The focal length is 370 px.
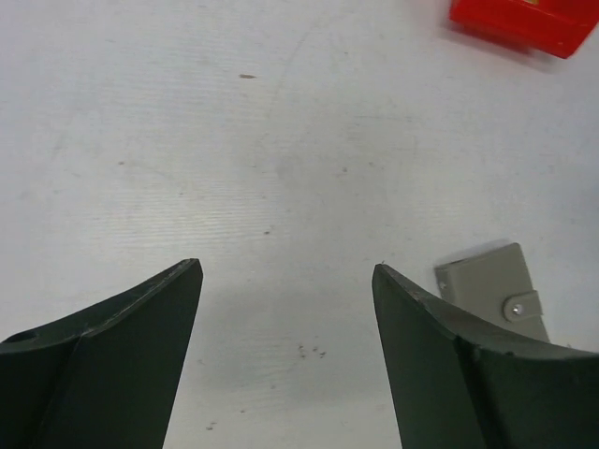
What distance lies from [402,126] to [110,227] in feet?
0.841

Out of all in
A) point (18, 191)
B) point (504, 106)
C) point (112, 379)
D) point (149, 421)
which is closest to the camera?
point (112, 379)

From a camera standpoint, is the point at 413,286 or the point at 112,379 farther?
the point at 413,286

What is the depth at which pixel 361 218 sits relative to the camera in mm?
312

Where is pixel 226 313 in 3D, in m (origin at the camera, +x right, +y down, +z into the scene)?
(-0.055, 0.066, 0.287)

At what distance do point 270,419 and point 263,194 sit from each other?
0.178 metres

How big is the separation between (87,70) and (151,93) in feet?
0.168

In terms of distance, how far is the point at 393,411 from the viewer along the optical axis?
0.302 metres

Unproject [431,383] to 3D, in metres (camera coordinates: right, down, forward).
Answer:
(0.030, 0.035, 0.082)

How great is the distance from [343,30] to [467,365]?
0.328 meters

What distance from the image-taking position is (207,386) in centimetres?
28.0

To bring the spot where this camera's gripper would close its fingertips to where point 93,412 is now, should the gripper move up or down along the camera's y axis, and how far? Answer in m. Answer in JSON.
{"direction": "down", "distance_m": 0.020}

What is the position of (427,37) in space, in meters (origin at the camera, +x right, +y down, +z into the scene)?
(0.120, -0.177, 0.337)

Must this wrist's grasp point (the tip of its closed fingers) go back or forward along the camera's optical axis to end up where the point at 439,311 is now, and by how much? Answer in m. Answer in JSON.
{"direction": "back", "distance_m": 0.055}

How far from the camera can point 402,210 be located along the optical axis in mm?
318

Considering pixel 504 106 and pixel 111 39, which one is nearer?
pixel 111 39

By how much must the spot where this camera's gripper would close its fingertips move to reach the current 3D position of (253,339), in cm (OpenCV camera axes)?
(-3.0, 7.0, 13.9)

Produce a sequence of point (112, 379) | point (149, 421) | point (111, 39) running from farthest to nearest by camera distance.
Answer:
1. point (111, 39)
2. point (149, 421)
3. point (112, 379)

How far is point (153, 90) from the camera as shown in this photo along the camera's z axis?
0.964ft

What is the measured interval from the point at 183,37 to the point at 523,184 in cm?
32.8

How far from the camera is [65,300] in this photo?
0.269 meters

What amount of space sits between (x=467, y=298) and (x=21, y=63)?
0.399m

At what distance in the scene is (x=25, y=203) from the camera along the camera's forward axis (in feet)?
0.889

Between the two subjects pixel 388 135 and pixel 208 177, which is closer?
pixel 208 177

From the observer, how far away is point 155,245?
0.929 ft

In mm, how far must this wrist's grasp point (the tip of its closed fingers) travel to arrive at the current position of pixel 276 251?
149

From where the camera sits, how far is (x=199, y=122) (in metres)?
0.297
